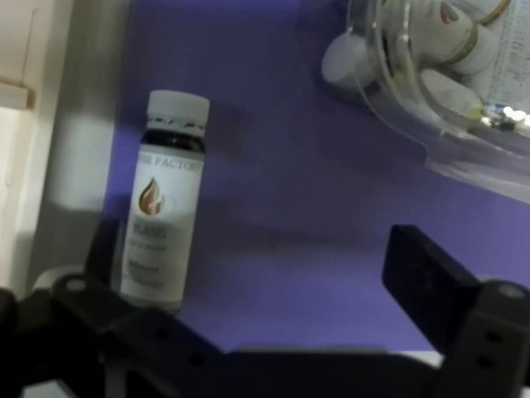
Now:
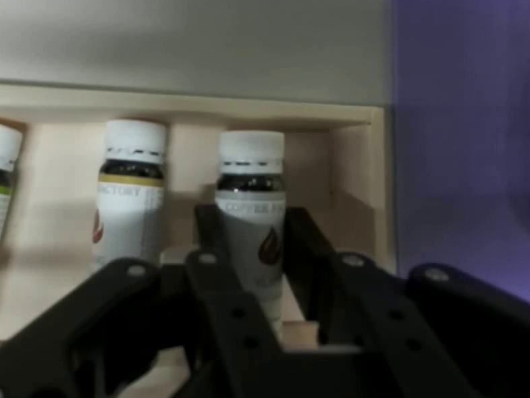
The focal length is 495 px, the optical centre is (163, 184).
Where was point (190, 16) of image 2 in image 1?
out of view
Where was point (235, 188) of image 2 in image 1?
moved
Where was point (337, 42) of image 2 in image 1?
out of view
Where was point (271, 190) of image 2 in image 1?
moved
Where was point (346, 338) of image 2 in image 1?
on the gripper
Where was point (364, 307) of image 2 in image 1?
on the gripper
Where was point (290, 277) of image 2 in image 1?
on the gripper
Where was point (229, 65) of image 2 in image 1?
out of view
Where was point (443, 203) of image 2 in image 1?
out of view
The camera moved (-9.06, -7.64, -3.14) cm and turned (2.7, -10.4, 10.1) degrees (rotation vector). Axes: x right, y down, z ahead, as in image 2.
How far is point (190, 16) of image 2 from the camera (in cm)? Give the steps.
Match in image 1: out of view, so can't triangulate
Depth ≈ 19.4 cm
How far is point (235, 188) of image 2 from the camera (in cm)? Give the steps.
Match in image 1: it moved, so can't triangulate
Depth ≈ 16.0 cm
